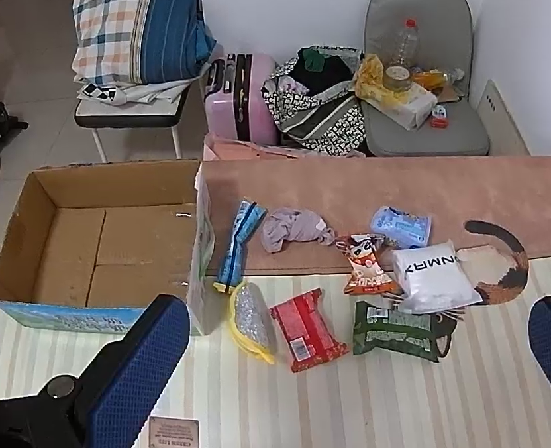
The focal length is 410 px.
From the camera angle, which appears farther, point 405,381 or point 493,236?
point 493,236

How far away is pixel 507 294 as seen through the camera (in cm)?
58.8

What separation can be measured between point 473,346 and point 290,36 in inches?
46.09

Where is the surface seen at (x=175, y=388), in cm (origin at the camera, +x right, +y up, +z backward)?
(-15.1, -23.5, -54.9)

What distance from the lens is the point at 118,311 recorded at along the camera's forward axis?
53.1 centimetres

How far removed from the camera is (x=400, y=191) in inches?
28.37

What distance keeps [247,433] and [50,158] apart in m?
1.74

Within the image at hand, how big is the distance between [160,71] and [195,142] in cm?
50.3

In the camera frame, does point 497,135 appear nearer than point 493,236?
No

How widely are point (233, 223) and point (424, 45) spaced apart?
37.01 inches

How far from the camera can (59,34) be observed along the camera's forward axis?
241.8 centimetres

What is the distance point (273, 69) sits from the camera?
1.33m

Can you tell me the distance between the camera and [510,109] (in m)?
1.02

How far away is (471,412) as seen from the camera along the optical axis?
0.49m

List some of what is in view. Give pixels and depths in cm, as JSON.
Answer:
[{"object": "pale blue pack", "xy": [400, 223], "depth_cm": 66.3}, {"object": "orange packet", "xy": [365, 270], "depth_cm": 62.7}, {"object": "blue strip", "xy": [235, 244], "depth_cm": 66.8}, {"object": "white pouch", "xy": [434, 278], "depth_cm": 59.7}, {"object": "yellow packet", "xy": [248, 320], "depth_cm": 55.8}, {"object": "table", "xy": [394, 447], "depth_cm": 48.2}]

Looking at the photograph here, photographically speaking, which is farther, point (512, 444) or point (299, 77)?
point (299, 77)

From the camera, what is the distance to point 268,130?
1.31m

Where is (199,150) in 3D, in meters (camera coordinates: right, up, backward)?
(-0.330, 0.306, -1.725)
